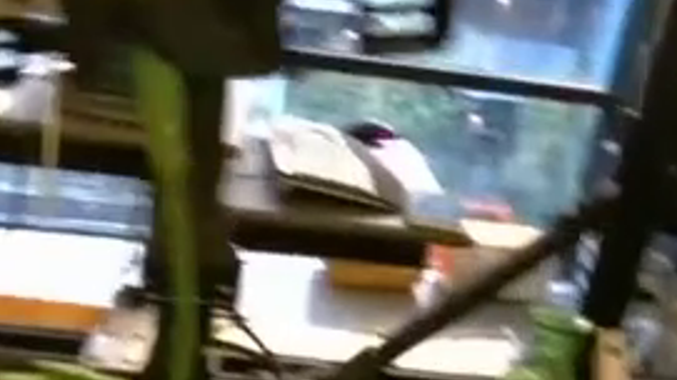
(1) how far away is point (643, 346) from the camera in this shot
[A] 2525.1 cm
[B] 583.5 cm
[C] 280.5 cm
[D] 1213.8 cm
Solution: [C] 280.5 cm
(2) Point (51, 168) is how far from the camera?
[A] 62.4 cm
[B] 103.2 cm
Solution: [B] 103.2 cm
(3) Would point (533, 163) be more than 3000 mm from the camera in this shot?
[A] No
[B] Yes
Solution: [B] Yes
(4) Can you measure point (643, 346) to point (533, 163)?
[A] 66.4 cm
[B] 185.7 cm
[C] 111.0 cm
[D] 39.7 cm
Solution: [C] 111.0 cm
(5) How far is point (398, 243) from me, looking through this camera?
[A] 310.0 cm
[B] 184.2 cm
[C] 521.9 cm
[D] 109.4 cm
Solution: [D] 109.4 cm
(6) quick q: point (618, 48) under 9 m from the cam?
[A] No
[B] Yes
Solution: [B] Yes
